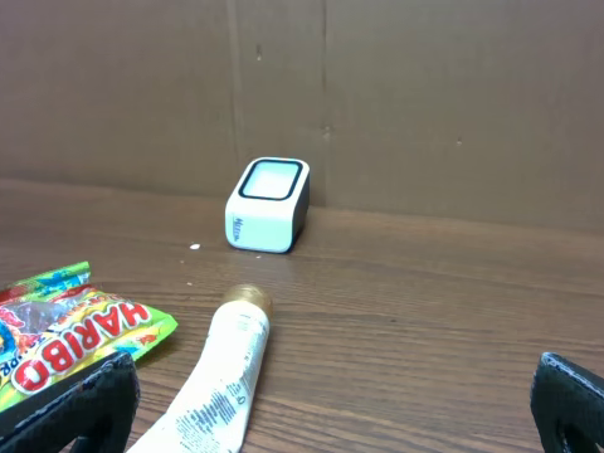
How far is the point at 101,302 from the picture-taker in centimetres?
35.9

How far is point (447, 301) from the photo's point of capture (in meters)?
0.42

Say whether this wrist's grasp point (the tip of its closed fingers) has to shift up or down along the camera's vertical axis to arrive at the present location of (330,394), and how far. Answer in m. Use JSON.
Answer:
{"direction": "down", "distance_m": 0.096}

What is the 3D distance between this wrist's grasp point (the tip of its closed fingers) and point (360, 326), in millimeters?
305

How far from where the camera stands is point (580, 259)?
0.48m

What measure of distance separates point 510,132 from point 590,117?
0.10 meters

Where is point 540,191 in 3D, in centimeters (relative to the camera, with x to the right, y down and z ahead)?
(33.9, -4.9, 55.3)

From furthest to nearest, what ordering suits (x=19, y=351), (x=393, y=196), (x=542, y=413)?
(x=393, y=196), (x=19, y=351), (x=542, y=413)

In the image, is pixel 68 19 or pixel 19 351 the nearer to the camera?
pixel 19 351

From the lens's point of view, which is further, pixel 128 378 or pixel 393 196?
pixel 393 196

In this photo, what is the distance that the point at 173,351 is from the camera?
0.37 m

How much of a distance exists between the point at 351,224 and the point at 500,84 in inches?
10.79

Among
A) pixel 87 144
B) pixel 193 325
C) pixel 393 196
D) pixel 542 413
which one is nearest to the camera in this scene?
pixel 542 413

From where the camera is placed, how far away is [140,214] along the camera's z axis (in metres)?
0.65

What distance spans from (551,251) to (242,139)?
47.6cm

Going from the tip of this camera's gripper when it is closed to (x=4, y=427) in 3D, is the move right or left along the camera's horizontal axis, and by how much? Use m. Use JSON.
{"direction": "left", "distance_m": 0.052}

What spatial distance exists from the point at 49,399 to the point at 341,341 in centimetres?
31.9

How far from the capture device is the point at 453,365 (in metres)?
0.34

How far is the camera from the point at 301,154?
2.086ft

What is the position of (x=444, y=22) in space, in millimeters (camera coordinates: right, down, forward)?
(183, -262, 507)

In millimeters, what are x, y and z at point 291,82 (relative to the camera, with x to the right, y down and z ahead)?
(-14, -210, 597)

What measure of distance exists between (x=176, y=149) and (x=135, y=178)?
0.11 m

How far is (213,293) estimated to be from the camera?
44.7 cm

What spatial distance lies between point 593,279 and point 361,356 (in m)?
0.30

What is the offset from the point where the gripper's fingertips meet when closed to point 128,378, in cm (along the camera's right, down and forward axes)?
(-4.6, 0.0, 0.1)

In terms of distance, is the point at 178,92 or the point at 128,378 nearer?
the point at 128,378

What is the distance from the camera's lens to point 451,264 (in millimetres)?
484
